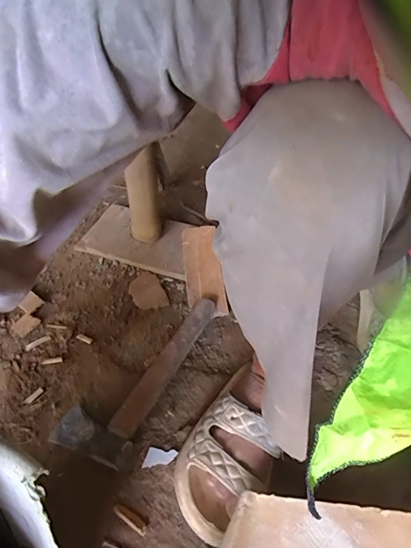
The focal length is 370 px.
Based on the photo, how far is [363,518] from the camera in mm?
349

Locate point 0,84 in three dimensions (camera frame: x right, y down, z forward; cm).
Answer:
(-10.4, -9.6, 18.9)

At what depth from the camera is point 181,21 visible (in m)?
0.166

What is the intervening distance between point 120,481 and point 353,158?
1.492 feet

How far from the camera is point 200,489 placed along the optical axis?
44.7 cm

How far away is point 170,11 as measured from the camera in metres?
0.163

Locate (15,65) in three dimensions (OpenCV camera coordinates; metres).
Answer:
(-0.095, -0.104, 0.187)

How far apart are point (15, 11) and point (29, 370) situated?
0.512 metres

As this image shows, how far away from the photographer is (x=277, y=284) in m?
0.233

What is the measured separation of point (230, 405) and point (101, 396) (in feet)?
0.636

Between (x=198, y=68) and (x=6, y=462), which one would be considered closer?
(x=198, y=68)

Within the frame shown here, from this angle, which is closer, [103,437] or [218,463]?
[218,463]

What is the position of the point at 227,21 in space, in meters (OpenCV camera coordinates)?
(0.010, -0.113, 0.167)

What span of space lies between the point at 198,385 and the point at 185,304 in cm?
18.4

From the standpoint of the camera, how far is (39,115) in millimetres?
192

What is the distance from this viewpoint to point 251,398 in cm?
47.2

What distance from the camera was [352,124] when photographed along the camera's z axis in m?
0.183

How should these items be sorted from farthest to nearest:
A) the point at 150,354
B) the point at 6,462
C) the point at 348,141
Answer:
the point at 150,354 > the point at 6,462 > the point at 348,141

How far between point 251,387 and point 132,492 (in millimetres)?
191

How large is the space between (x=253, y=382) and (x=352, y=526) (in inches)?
7.29

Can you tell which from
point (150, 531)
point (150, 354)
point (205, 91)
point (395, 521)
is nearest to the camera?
point (205, 91)

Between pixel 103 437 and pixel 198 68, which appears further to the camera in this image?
pixel 103 437

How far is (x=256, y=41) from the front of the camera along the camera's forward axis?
0.182 metres
